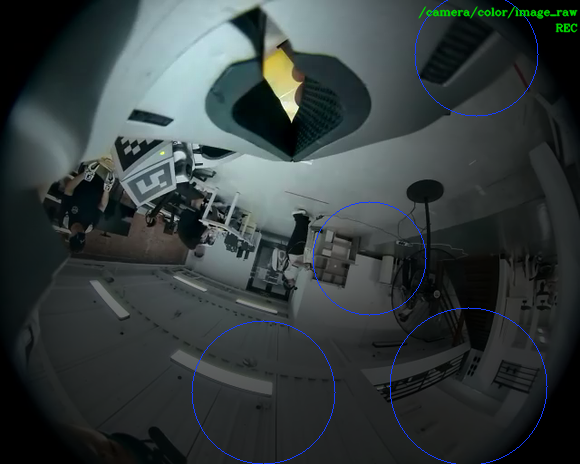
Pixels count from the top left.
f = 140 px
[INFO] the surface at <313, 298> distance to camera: 3.13 meters
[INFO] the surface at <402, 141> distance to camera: 0.77 meters
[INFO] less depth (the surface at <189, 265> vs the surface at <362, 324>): The surface at <362, 324>
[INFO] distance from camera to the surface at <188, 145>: 0.14 meters
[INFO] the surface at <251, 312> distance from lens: 3.57 meters
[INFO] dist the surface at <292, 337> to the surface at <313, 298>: 1.13 meters
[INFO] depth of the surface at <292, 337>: 2.90 meters
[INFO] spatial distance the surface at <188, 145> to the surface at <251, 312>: 4.30 meters
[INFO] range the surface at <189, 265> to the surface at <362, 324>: 6.05 meters
